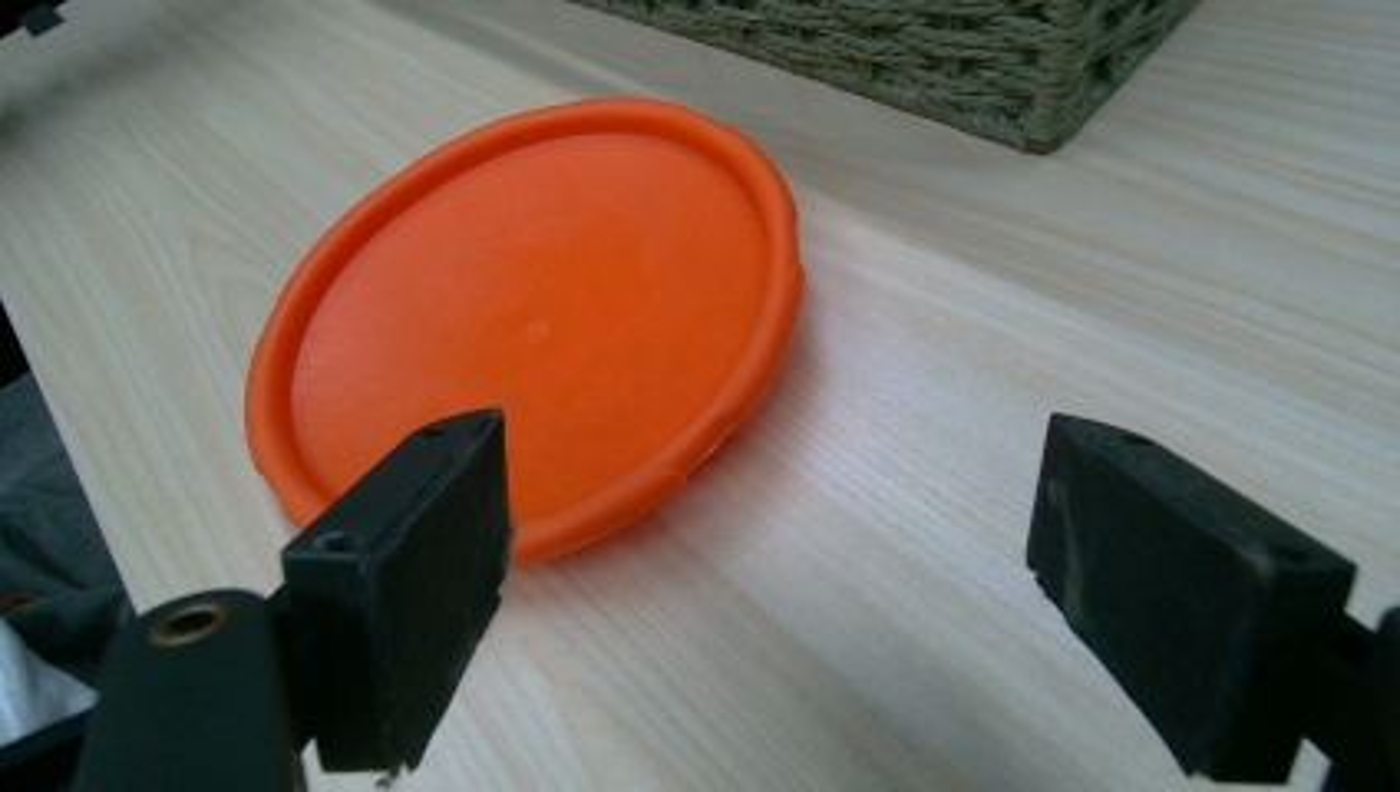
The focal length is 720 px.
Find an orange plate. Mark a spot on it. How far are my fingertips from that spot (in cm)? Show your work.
Where the fingertips would meet: at (755, 437), depth ~ 11.2 cm
Orange plate: at (529, 311), depth ~ 20.2 cm
Forward = object depth - fingertip depth = 20.2 - 11.2 = 9.0 cm
Right of the fingertips ~ -5.6 cm
Down from the fingertips ~ -3.0 cm
Straight-line distance = sqrt(forward**2 + right**2 + down**2) = sqrt(9.0**2 + (-5.6)**2 + (-3.0)**2) = 11.0 cm
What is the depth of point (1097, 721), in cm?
12.1
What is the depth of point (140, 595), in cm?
18.7
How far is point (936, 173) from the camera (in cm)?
20.0
